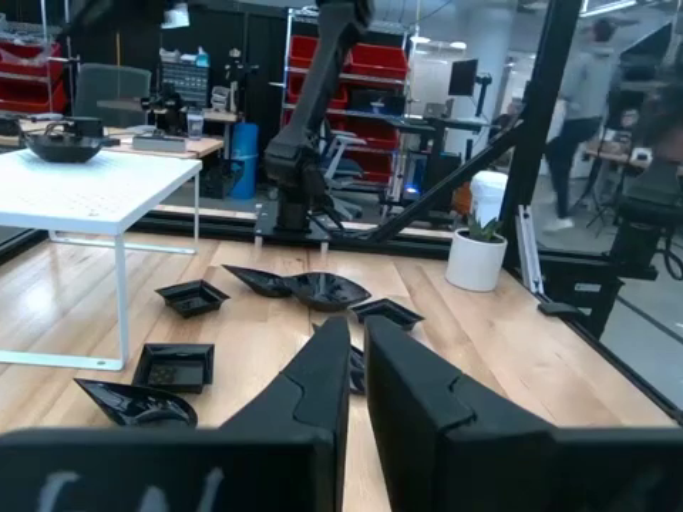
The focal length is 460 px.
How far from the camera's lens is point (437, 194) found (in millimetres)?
789

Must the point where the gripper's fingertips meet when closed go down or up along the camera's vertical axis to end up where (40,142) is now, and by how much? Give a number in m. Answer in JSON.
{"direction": "up", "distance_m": 0.146}

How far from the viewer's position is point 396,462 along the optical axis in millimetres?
80

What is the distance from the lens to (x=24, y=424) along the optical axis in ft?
1.036

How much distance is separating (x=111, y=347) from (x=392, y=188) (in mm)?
3124

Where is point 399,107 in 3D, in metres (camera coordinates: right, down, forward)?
(0.422, -1.101, 3.450)

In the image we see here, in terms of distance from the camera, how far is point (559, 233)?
36.90 inches

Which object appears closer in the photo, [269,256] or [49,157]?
[49,157]

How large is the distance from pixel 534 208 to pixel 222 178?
100.16 inches

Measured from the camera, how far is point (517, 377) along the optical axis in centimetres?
46.9

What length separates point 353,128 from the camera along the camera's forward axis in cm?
343.7

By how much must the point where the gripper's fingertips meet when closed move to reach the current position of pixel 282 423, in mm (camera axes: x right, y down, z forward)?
(-12, 1, -51)

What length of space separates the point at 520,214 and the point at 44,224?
2.204ft

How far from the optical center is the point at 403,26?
3505mm

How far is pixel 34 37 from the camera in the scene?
3000 mm

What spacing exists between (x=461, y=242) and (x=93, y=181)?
484 millimetres

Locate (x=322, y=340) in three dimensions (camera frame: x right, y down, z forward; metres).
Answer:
(-0.004, 0.017, 0.090)

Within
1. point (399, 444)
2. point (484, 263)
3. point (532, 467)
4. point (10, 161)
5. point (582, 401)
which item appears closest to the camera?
point (532, 467)

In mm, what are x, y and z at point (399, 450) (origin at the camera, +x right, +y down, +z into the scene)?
(10, 33, 79)

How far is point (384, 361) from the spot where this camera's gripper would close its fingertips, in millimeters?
25

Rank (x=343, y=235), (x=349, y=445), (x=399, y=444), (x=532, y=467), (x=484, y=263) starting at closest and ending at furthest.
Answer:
(x=532, y=467)
(x=399, y=444)
(x=349, y=445)
(x=484, y=263)
(x=343, y=235)

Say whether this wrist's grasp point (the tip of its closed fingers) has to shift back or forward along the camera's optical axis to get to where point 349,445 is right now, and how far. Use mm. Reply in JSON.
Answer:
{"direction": "forward", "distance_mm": 235}

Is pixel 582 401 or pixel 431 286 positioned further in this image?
pixel 431 286

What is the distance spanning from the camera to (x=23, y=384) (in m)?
0.354

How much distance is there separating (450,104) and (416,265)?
2.955 metres

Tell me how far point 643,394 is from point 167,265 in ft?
1.886

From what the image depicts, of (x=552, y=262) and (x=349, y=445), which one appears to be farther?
(x=552, y=262)
